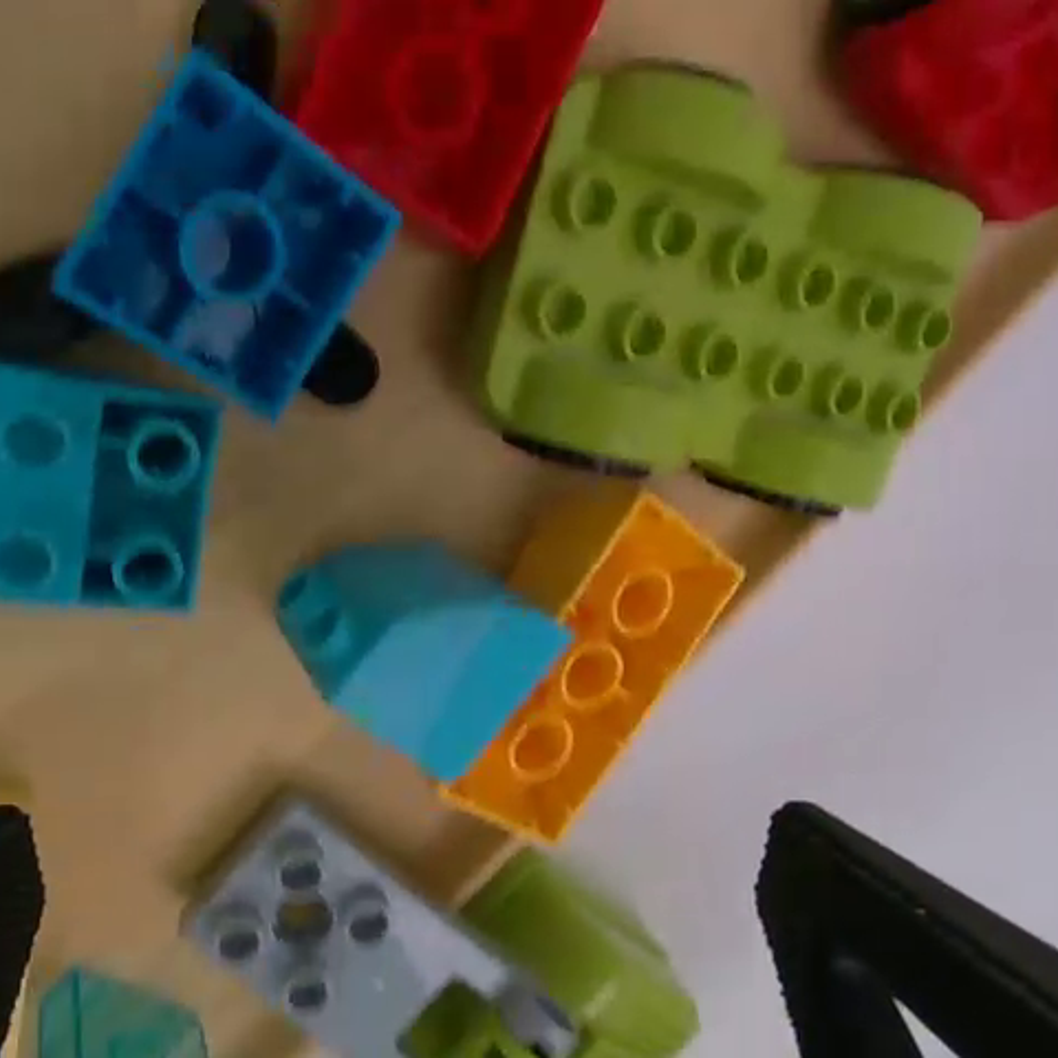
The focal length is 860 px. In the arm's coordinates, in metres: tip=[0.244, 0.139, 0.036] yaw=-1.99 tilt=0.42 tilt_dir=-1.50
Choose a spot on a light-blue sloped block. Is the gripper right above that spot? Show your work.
Light-blue sloped block: pixel (430, 649)
Where the gripper would land: (299, 682)
Offset right in the picture ≈ 0.019 m
Offset up in the picture ≈ 0.006 m
Picture right, in the arm's axes = (cos(yaw), sin(yaw)) = (cos(-1.99), sin(-1.99)) = (-0.407, -0.913)
Picture up, in the arm's axes = (-sin(yaw), cos(yaw)) = (0.913, -0.407)
Move = offset right · picture right + offset up · picture up = 0.019 · (-0.407, -0.913) + 0.006 · (0.913, -0.407) = (-0.002, -0.020) m
New position = tip + move = (0.244, 0.139) + (-0.002, -0.020) = (0.242, 0.119) m
Distance to move = √((-0.002)² + (-0.020)²) = 0.02010 m
Lined up (within 0.02 m)? 0.02010 ≥ 0.02, so no
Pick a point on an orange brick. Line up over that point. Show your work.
Orange brick: pixel (629, 640)
Where the gripper would land: (299, 682)
Offset right in the picture ≈ 0.065 m
Offset up in the picture ≈ -0.004 m
Picture right, in the arm's axes = (cos(yaw), sin(yaw)) = (cos(-1.99), sin(-1.99)) = (-0.407, -0.913)
Picture up, in the arm's axes = (-sin(yaw), cos(yaw)) = (0.913, -0.407)
Move = offset right · picture right + offset up · picture up = 0.065 · (-0.407, -0.913) + (-0.004) · (0.913, -0.407) = (-0.030, -0.058) m
New position = tip + move = (0.244, 0.139) + (-0.030, -0.058) = (0.214, 0.081) m
Distance to move = √((-0.030)² + (-0.058)²) = 0.065 m
Lined up before moving (within 0.02 m)? 0.065 ≥ 0.02, so no
